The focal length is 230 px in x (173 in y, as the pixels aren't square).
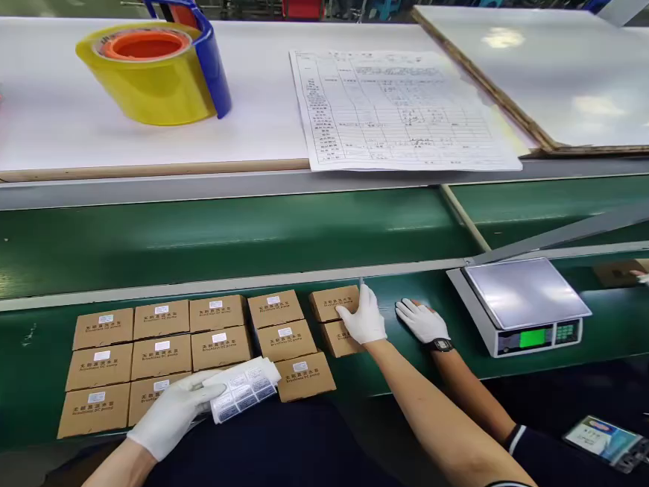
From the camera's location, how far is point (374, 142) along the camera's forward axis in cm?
24.2

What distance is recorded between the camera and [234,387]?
36.6 cm

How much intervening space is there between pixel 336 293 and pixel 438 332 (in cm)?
32.8

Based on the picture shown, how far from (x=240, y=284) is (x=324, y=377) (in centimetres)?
33.7

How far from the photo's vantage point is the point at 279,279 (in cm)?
59.1

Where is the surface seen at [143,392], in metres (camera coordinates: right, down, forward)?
(-0.381, 0.417, 0.439)

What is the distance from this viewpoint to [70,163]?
20.2cm

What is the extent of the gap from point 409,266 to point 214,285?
0.559 meters

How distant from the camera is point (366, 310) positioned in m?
0.558

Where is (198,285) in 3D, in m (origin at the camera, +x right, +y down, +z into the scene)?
(-0.318, 0.141, 0.552)

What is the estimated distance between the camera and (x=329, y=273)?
0.621 meters

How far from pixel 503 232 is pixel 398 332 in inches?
25.18

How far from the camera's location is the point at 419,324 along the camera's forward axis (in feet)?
2.275

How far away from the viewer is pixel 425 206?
1003 millimetres

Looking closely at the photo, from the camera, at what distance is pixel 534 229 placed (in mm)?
955

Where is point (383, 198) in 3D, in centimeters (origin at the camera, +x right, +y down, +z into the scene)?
(23.3, -24.5, 99.9)

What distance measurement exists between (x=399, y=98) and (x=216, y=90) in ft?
0.667
